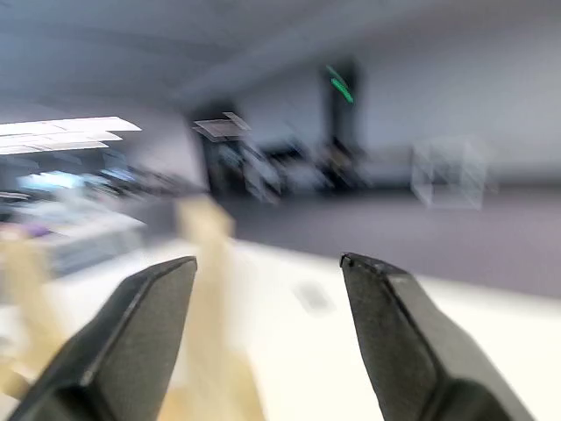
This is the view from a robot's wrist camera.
What distance is the point at column 416, row 304 from the camera at? (in centimetres) Return JSON.
Answer:
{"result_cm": 6.3}
What's the distance to the point at column 138, row 349 from the camera position? (in centimetres) Return JSON.
Answer:
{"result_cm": 6.3}
Estimate how far from the lens the point at column 374, row 283 is. (in centimetres) Return JSON.
Answer:
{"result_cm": 7.4}
Distance, the point at column 374, row 283 to the point at column 396, row 307? (in centimetres) Return JSON.
Answer:
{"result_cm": 1.1}
Report the depth value at the point at column 136, row 346. (in centimetres) Return JSON.
Answer:
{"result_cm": 6.3}
Is the point at column 148, row 317 less than 13cm away from where the picture was taken? Return JSON.
Answer:
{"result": true}
